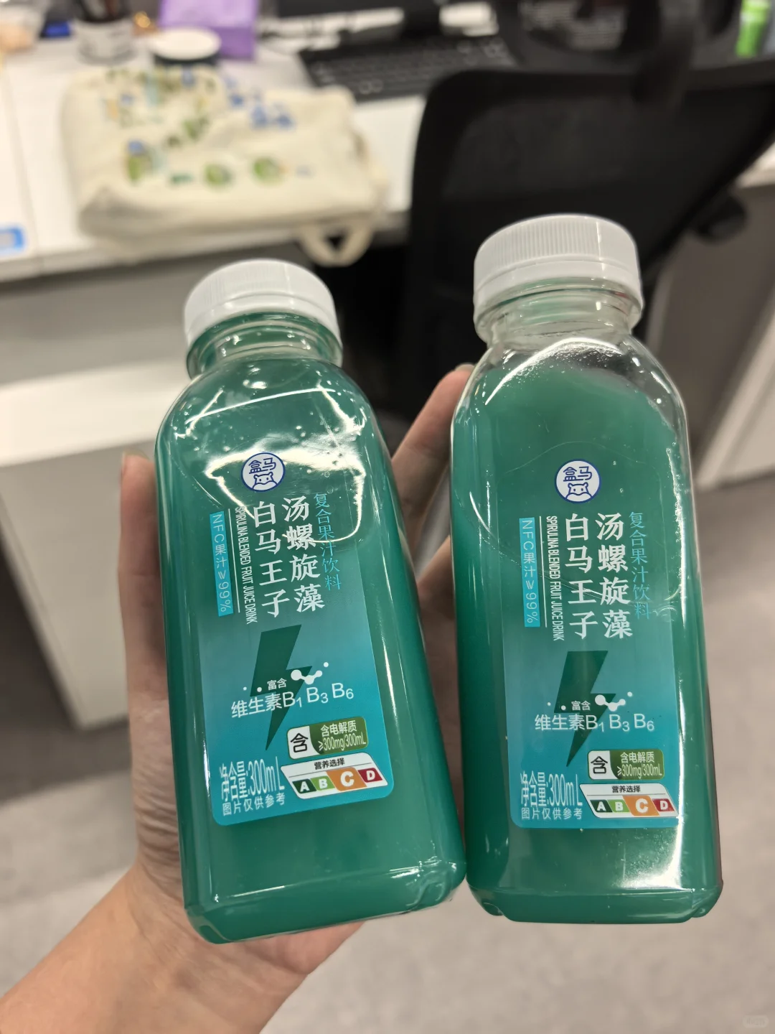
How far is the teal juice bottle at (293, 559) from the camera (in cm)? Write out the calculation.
Edge pixels: (233, 263), (336, 924)
Real size ≈ 16.1 cm
Apparent size = sqrt((336 - 233)^2 + (924 - 263)^2) = 669 px
Focal length ≈ 810 px
Depth = focal length * real size / apparent size = 810 * 16.1 / 669 = 19.5 cm
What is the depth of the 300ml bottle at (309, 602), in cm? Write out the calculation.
Edge pixels: (220, 268), (327, 927)
Real size ≈ 16.1 cm
Apparent size = sqrt((327 - 220)^2 + (927 - 268)^2) = 668 px
Depth = focal length * real size / apparent size = 810 * 16.1 / 668 = 19.5 cm
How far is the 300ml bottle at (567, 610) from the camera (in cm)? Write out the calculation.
Edge pixels: (563, 214), (594, 922)
Real size ≈ 17.2 cm
Apparent size = sqrt((594 - 563)^2 + (922 - 214)^2) = 709 px
Depth = focal length * real size / apparent size = 810 * 17.2 / 709 = 19.7 cm
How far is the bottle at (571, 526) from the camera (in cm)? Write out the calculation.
Edge pixels: (562, 214), (597, 922)
Real size ≈ 17.2 cm
Apparent size = sqrt((597 - 562)^2 + (922 - 214)^2) = 709 px
Depth = focal length * real size / apparent size = 810 * 17.2 / 709 = 19.7 cm
